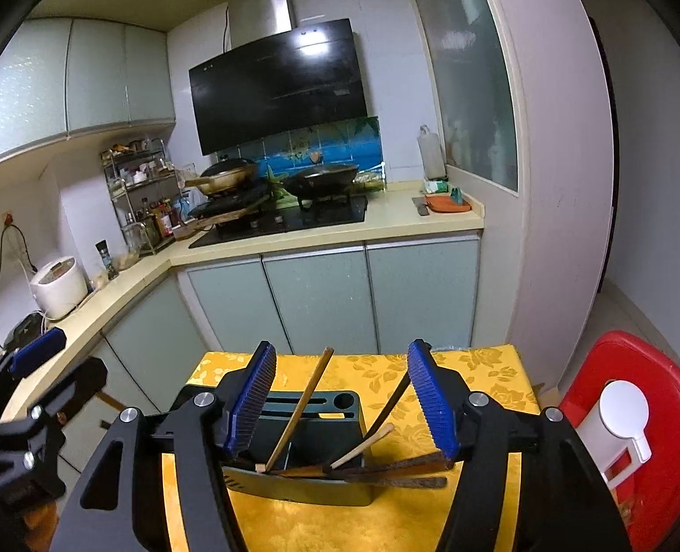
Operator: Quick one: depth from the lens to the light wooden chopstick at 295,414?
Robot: 8.1 in
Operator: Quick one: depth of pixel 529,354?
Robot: 26.0 in
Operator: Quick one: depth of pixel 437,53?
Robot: 32.1 in
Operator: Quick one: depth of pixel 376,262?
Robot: 34.8 in
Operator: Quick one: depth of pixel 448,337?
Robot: 39.3 in
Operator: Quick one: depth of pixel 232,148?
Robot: 50.0 in
